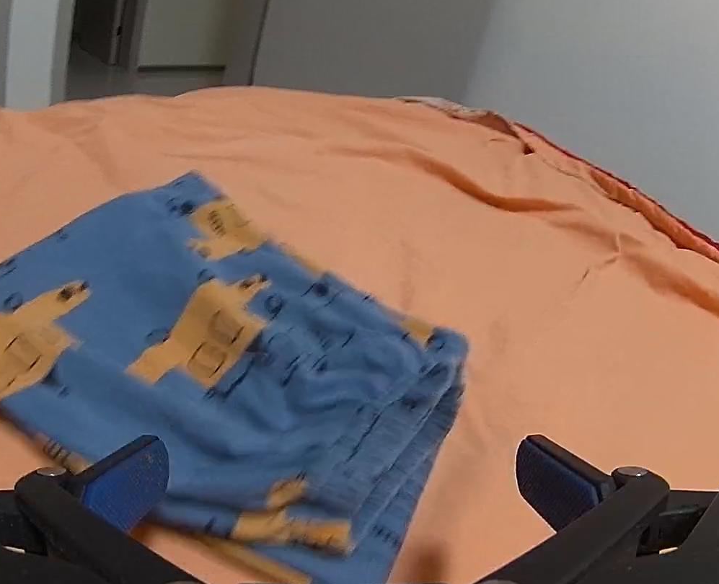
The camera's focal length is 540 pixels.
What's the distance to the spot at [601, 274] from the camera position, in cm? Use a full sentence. The spot at [601, 274] sits 44.7 centimeters from the camera.
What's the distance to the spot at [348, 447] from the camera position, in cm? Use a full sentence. The spot at [348, 447] sits 19.1 centimeters from the camera.
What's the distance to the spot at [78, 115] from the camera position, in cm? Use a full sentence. The spot at [78, 115] sits 45.6 centimeters from the camera.
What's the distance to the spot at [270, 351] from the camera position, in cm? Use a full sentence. The spot at [270, 351] sits 22.3 centimeters from the camera.
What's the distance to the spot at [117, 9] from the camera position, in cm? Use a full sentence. The spot at [117, 9] sits 283.1 centimeters from the camera.
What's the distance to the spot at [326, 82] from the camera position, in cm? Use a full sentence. The spot at [326, 82] sits 197.6 centimeters from the camera.
